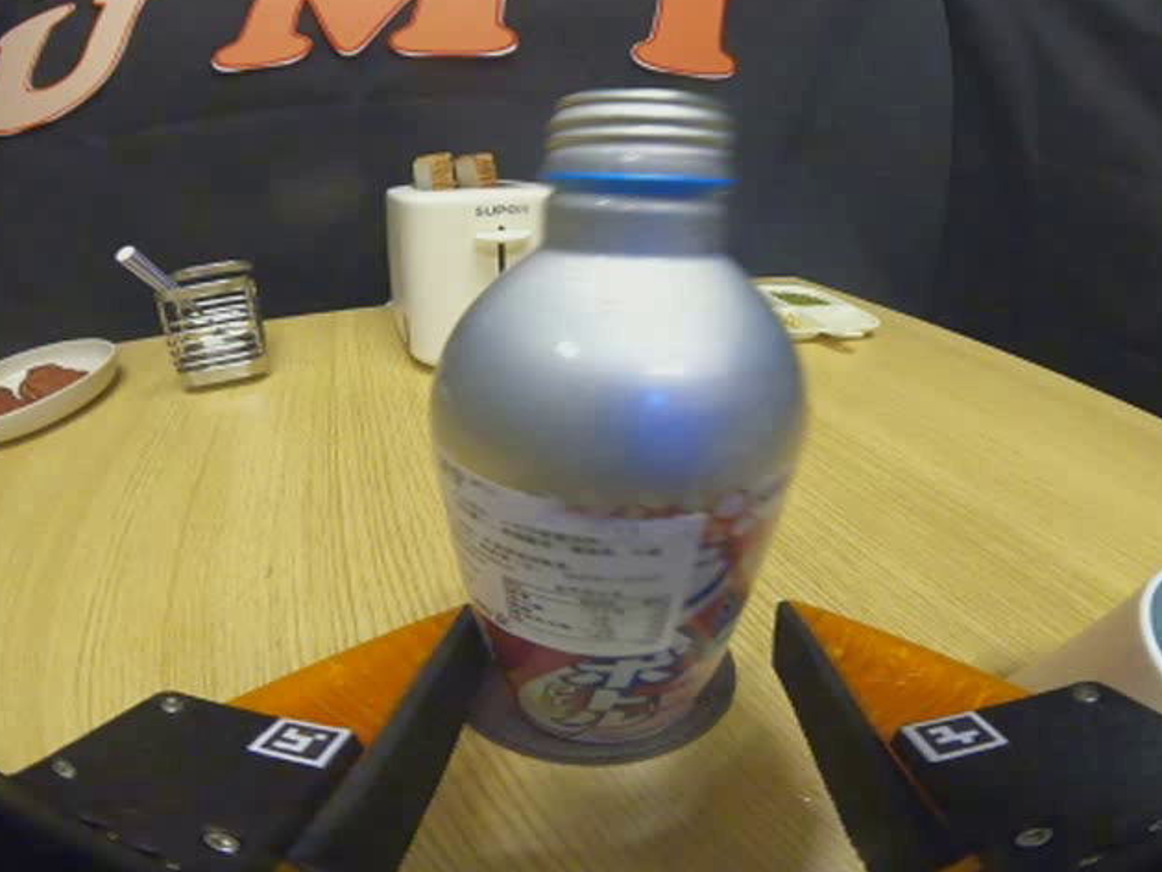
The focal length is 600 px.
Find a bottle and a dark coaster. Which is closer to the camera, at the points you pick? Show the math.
Bottle: pixel (616, 460), depth ≈ 8.5 cm
Dark coaster: pixel (706, 719), depth ≈ 15.9 cm
Depths: 8.5 < 15.9
Closer to the camera: bottle
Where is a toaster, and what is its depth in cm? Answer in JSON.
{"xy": [455, 255], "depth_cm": 37.1}
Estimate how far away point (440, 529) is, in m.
0.245
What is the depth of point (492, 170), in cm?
44.5
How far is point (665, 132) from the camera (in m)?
0.084
